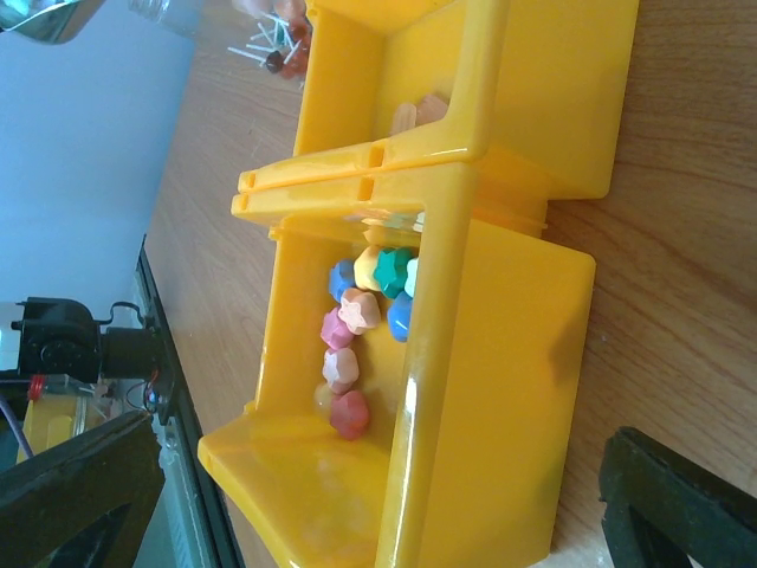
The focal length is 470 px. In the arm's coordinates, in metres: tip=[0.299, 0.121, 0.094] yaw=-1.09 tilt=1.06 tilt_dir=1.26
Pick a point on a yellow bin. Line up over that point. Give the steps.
Yellow bin: at (451, 482)
Going straight down, the gripper lands at: (419, 444)
Offset right in the image ≈ -0.008 m, after correcting for the viewing angle (in raw pixels, the point is right of the landing spot)
Offset up in the image ≈ -0.011 m
Image right, in the arm's axes = (cos(yaw), sin(yaw)) = (cos(-1.09), sin(-1.09)) = (0.462, -0.887)
Image up, in the arm's axes = (-sin(yaw), cos(yaw)) = (0.887, 0.462)
Move = offset right * image right + offset up * image up = -0.008 * (0.462, -0.887) + (-0.011) * (0.887, 0.462) = (-0.013, 0.002) m
Goal = tip + move = (0.299, 0.121) + (-0.013, 0.002) = (0.286, 0.123) m
Length of the move = sqrt((-0.013)^2 + 0.002^2) = 0.013 m
Lined up to begin with (within 0.02 m)? 0.013 < 0.02, so yes
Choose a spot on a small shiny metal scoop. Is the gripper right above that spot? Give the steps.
Small shiny metal scoop: at (49, 23)
Going straight down, the gripper lands at: (419, 444)
Offset right in the image ≈ -0.261 m
Offset up in the image ≈ 0.244 m
Image right, in the arm's axes = (cos(yaw), sin(yaw)) = (cos(-1.09), sin(-1.09)) = (0.462, -0.887)
Image up, in the arm's axes = (-sin(yaw), cos(yaw)) = (0.887, 0.462)
Move = offset right * image right + offset up * image up = -0.261 * (0.462, -0.887) + 0.244 * (0.887, 0.462) = (0.096, 0.344) m
Goal = tip + move = (0.299, 0.121) + (0.096, 0.344) = (0.395, 0.465) m
Length of the move = sqrt(0.096^2 + 0.344^2) = 0.357 m
Lined up (within 0.02 m)? 0.357 >= 0.02, so no
